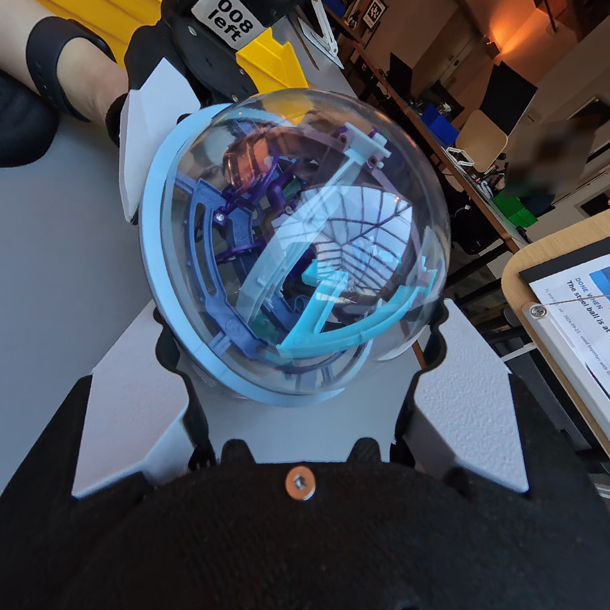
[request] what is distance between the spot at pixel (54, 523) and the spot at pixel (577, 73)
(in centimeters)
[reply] 579.6
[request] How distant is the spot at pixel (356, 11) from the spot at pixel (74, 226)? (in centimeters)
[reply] 506.3
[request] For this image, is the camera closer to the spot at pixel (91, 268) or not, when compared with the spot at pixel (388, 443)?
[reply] Yes
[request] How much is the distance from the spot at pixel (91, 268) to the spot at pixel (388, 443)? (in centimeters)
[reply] 29.6
